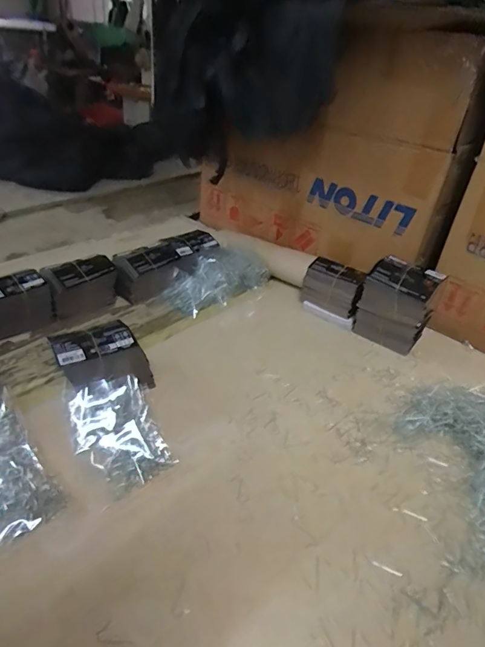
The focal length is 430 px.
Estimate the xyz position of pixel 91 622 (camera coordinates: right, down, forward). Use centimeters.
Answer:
(-12.6, 24.8, 35.9)

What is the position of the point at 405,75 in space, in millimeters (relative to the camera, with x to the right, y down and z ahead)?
(243, -370, 645)

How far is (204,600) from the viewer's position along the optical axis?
1.259 ft

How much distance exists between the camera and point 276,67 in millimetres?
710

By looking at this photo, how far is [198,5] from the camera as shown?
0.74m

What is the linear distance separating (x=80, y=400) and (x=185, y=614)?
257 millimetres

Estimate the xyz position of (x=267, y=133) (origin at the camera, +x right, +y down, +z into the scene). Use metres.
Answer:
(0.049, -0.371, 0.845)

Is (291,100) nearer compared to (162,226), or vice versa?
(291,100)

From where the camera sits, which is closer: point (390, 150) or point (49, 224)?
point (390, 150)

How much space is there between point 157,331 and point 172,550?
360 millimetres

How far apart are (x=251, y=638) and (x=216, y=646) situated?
30mm

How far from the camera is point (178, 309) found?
747 millimetres

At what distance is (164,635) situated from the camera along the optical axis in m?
0.36

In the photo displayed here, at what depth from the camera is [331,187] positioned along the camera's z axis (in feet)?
2.71

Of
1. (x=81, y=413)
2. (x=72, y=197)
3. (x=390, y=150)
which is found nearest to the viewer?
(x=81, y=413)

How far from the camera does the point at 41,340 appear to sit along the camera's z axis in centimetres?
64.4

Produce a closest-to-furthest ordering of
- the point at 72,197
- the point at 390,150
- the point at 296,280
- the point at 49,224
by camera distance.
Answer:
the point at 390,150, the point at 296,280, the point at 49,224, the point at 72,197

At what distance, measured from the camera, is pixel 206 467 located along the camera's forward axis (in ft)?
1.62

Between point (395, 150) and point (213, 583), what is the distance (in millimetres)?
673

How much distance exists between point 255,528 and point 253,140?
0.72 m

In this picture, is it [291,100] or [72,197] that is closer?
[291,100]

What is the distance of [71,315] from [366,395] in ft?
1.56

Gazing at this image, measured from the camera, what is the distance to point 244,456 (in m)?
0.51
